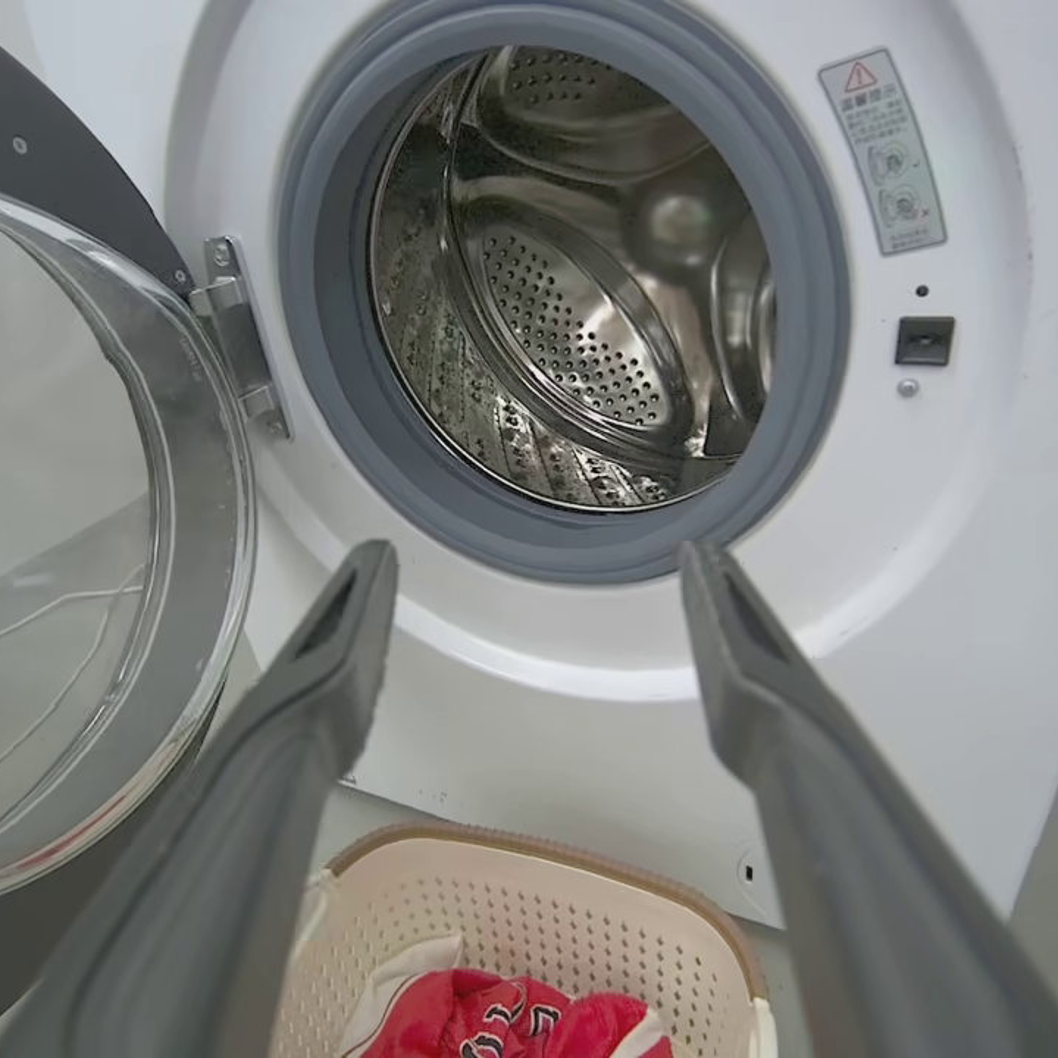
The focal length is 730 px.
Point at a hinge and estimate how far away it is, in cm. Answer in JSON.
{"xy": [219, 299], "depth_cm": 47.6}
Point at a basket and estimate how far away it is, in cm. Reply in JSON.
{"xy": [572, 920], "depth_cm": 51.8}
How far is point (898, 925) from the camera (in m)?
0.058
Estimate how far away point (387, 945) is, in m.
0.547
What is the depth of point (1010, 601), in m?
0.347
